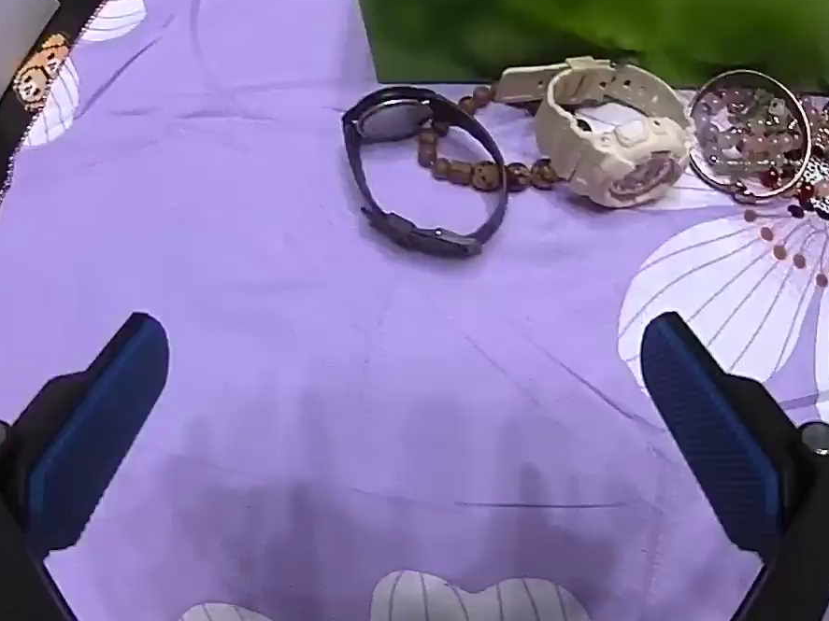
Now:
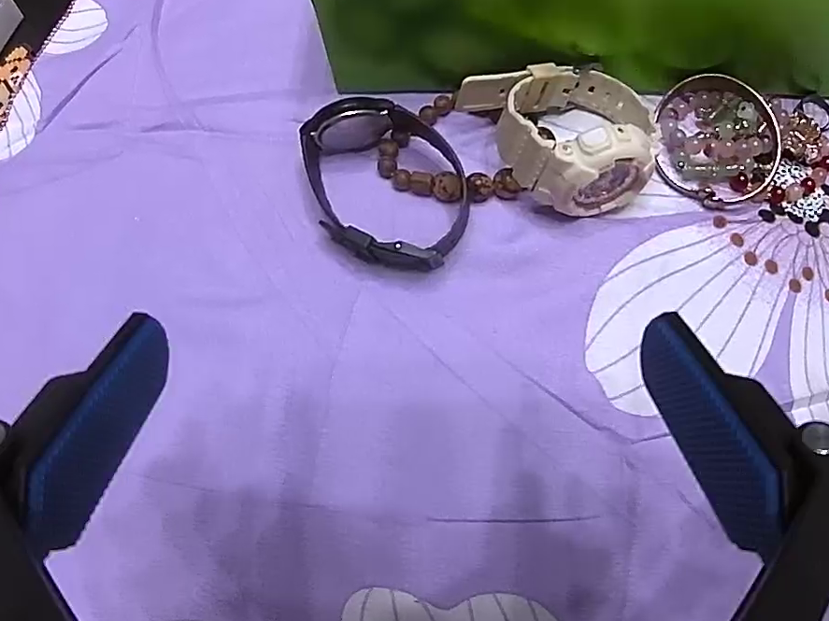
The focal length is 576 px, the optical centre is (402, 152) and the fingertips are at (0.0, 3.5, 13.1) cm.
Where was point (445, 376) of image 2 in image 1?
[481, 363]
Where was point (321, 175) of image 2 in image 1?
[361, 163]
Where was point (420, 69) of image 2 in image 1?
[458, 60]
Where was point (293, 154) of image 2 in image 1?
[335, 142]
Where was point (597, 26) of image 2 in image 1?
[633, 21]
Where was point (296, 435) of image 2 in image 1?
[331, 421]
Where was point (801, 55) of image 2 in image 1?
out of view
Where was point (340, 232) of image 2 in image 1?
[381, 218]
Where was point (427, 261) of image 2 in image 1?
[466, 248]
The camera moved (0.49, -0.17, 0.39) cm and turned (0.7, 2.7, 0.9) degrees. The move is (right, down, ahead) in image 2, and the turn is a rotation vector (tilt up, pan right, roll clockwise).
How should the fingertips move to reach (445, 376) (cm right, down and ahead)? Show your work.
In image 1: (481, 363)
Lens distortion: too large to triangulate
Depth ≈ 18.9 cm
Right of the camera ≈ 1.5 cm
Down from the camera ≈ 7.8 cm
From the fingertips = (right, down, depth) - fingertips = (1.5, 7.8, 18.9) - (0.0, 3.5, 13.1) = (1.5, 4.3, 5.8) cm
Between the fingers? no
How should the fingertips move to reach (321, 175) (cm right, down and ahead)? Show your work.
In image 1: (361, 163)
Lens distortion: small
Corrected for the turn = (361, 163) rotated by (-0.7, -2.7, -0.9) degrees = (334, 171)
Parallax in x = 334 - 321 = 13 px
Pixels from centre = 334 - 402 = -68 px
Depth = (focal length × move right - pixels from centre × move ahead) / parallax = (576 × 0.49 - (-68) × 0.39) / 13 = (282.24 - (-26.52)) / 13 = 308.76 / 13 = 23.8 cm
Right of the camera = (x - centre x) × depth / focal length = (321 - 402) × 23.8 / 576 = -3.3 cm
Down from the camera = (y - centre y) × depth / focal length = (175 - 152) × 23.8 / 576 = 1.0 cm
From the fingertips = (right, down, depth) - fingertips = (-3.3, 1.0, 23.8) - (0.0, 3.5, 13.1) = (-3.3, -2.5, 10.7) cm
Between the fingers? no
